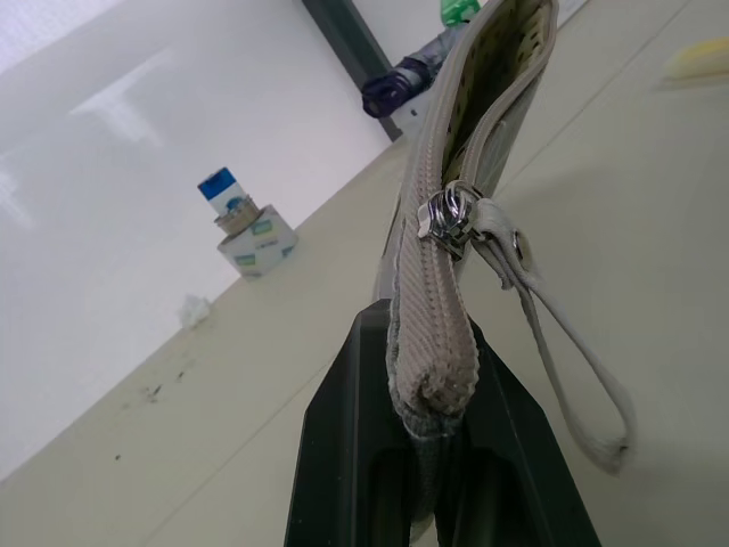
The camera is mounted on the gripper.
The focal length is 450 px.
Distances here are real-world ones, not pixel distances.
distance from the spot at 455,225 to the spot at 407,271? Approximately 0.4 in.
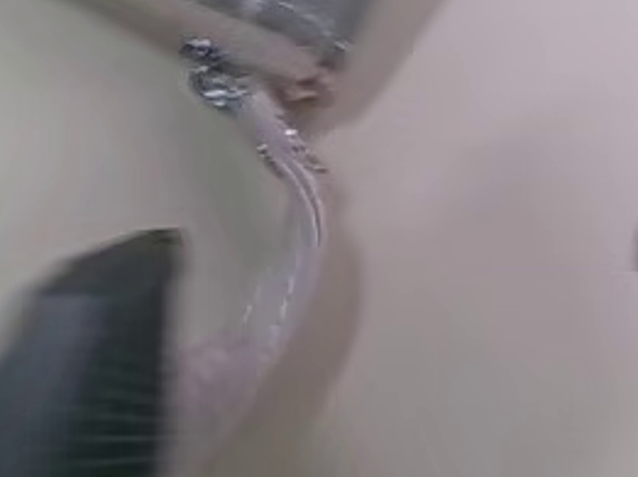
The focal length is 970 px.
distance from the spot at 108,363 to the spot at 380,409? Approximately 2.1 in.
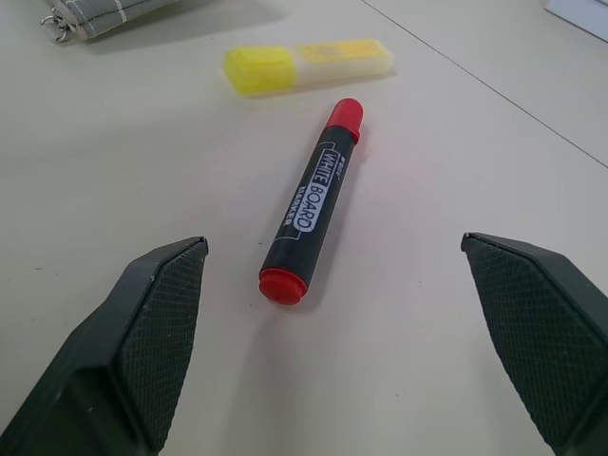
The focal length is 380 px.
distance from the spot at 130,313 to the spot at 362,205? Approximately 5.1 in.
